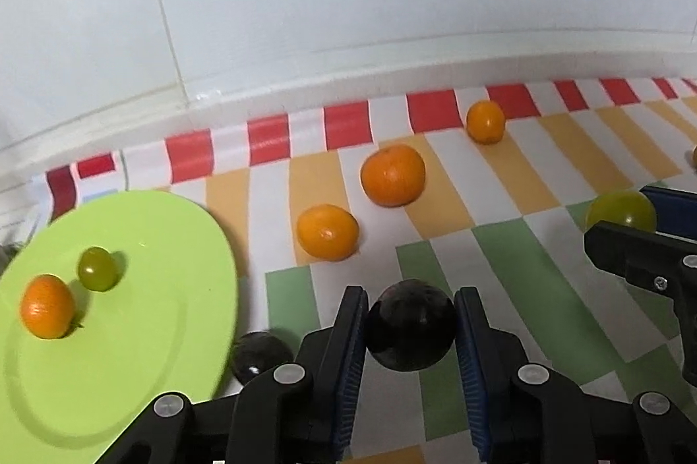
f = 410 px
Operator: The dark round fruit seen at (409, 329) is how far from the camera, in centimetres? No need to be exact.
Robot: 11 centimetres
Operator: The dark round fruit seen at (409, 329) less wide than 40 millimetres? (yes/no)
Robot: Yes
